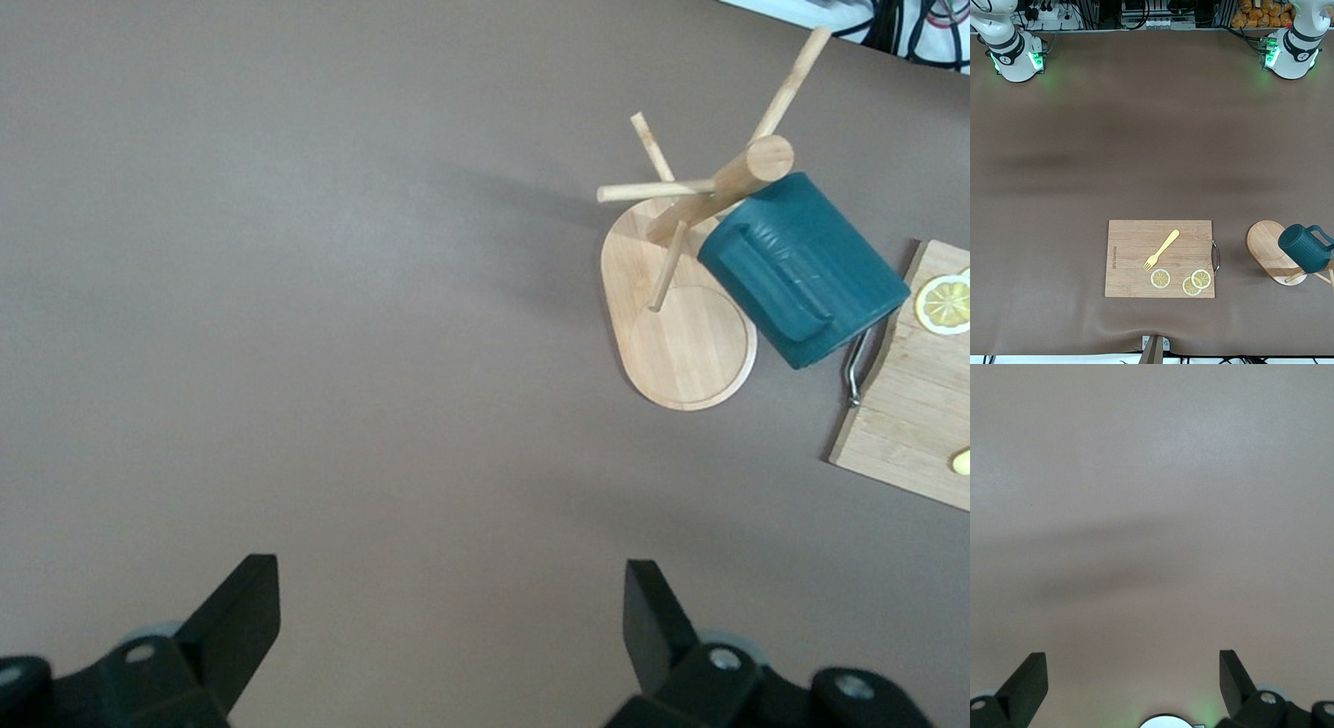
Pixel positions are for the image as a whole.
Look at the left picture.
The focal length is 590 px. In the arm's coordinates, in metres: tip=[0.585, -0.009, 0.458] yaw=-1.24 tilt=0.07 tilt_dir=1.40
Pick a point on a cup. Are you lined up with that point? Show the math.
Cup: pixel (801, 268)
Where the gripper would land: (508, 405)
Gap right in the picture ≈ 0.178 m
Gap up in the picture ≈ 0.107 m
Picture right, in the arm's axes = (cos(yaw), sin(yaw)) = (cos(-1.24), sin(-1.24)) = (0.325, -0.946)
Picture up, in the arm's axes = (-sin(yaw), cos(yaw)) = (0.946, 0.325)
Move = gap right × picture right + gap up × picture up = 0.178 × (0.325, -0.946) + 0.107 × (0.946, 0.325) = (0.159, -0.134) m
Goal = tip + move = (0.585, -0.009) + (0.159, -0.134) = (0.744, -0.143) m
Distance to move = √(0.159² + (-0.134)²) = 0.208 m
Lined up (within 0.02 m)? 0.208 ≥ 0.02, so no
